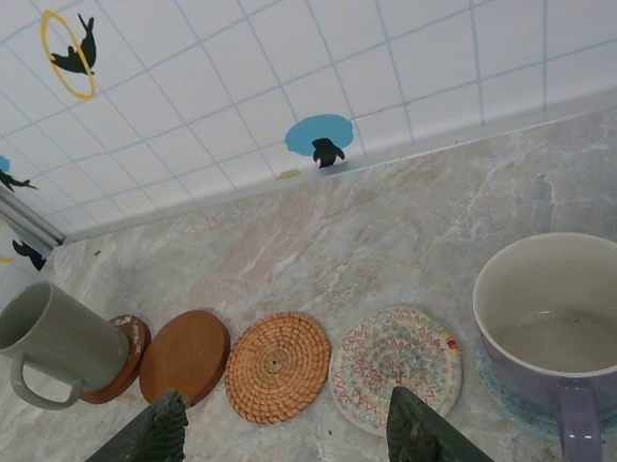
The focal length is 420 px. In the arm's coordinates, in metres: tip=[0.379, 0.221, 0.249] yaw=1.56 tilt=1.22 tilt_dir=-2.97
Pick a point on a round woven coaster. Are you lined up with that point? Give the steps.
Round woven coaster: pixel (276, 363)
Going straight down, the gripper lands: below the picture
Gap right in the picture ≈ -0.125 m
Gap up in the picture ≈ 0.149 m
Picture right, in the arm's axes = (cos(yaw), sin(yaw)) = (cos(1.56), sin(1.56)) = (0.011, 1.000)
Picture up, in the arm's axes = (-sin(yaw), cos(yaw)) = (-1.000, 0.011)
Move = gap right × picture right + gap up × picture up = -0.125 × (0.011, 1.000) + 0.149 × (-1.000, 0.011) = (-0.150, -0.123) m
New position = tip + move = (0.379, 0.221) + (-0.150, -0.123) = (0.229, 0.098) m
Distance to move = √((-0.150)² + (-0.123)²) = 0.194 m
Lined up (within 0.02 m)? 0.194 ≥ 0.02, so no
